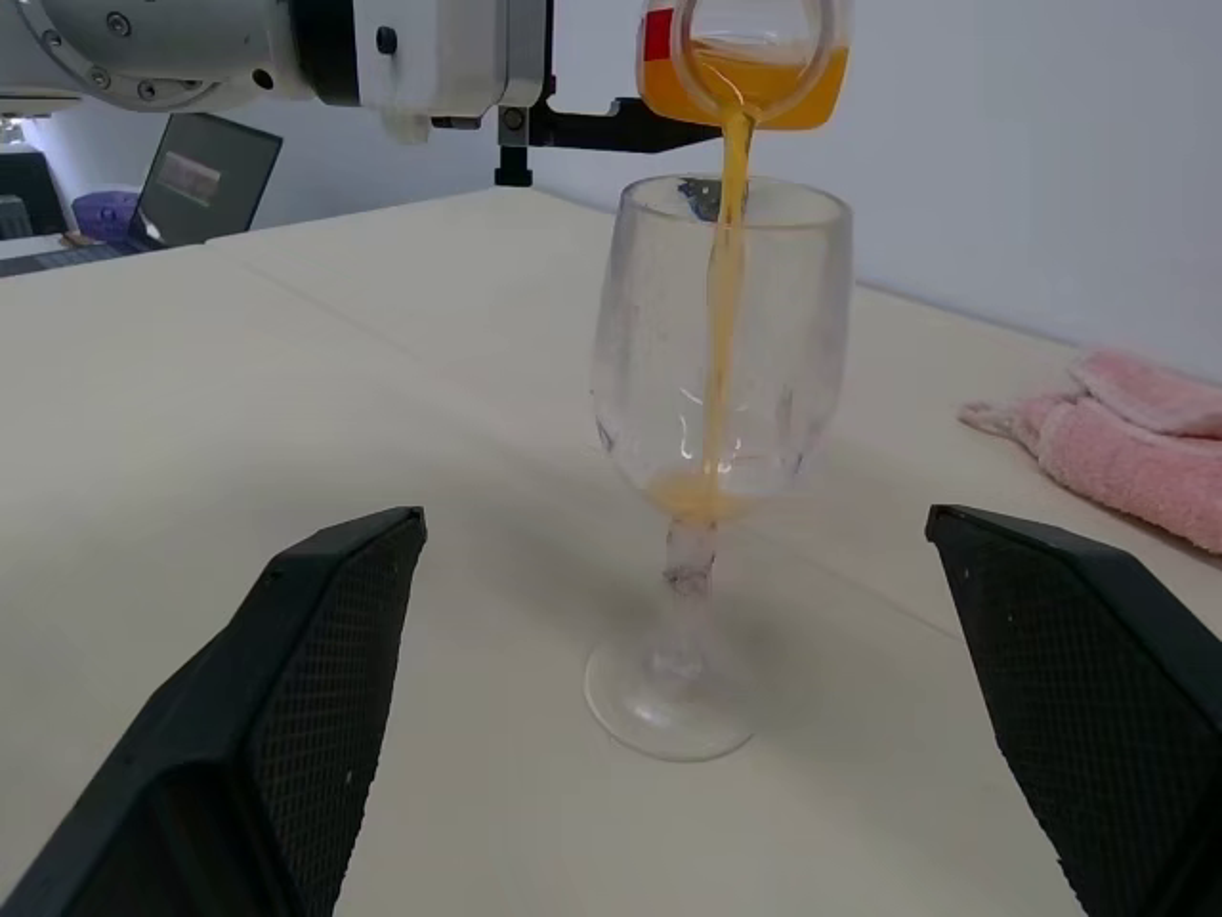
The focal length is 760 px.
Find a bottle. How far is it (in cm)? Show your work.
Pixel: (766, 56)
Edge pixels: (638, 64), (846, 64)
Size in pixels = 846 - 638 = 208 px
True size ≈ 5.3 cm
Distance from the camera = focal length · true size / size in pixels = 760 · 5.3 / 208 = 19.4 cm
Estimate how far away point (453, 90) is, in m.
0.183
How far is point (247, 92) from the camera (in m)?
0.224
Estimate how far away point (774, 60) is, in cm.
18.6
